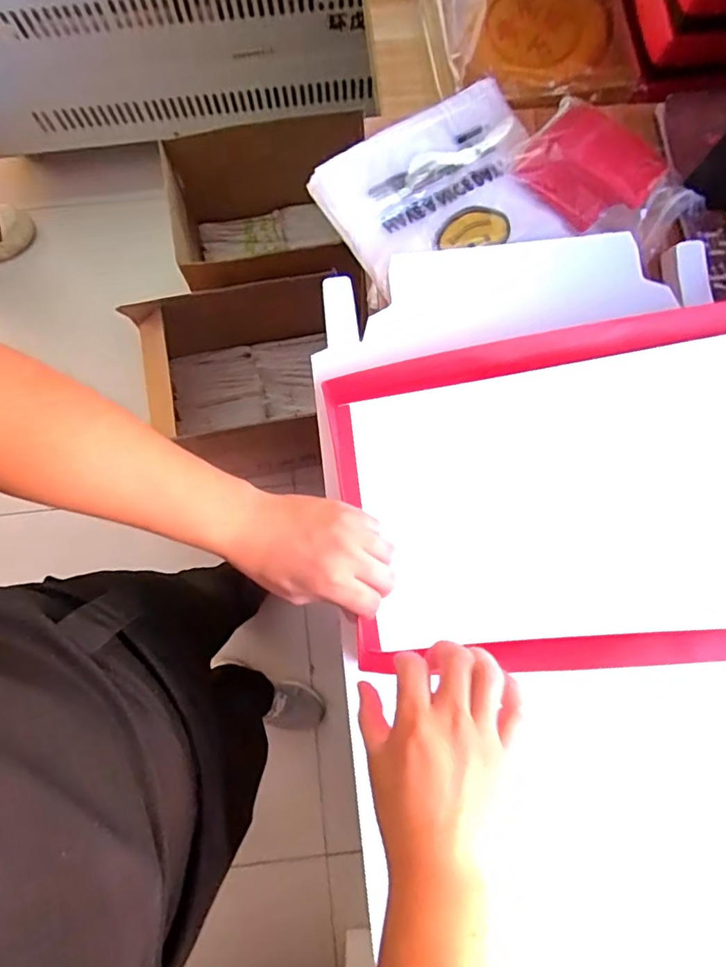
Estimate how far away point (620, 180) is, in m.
0.46
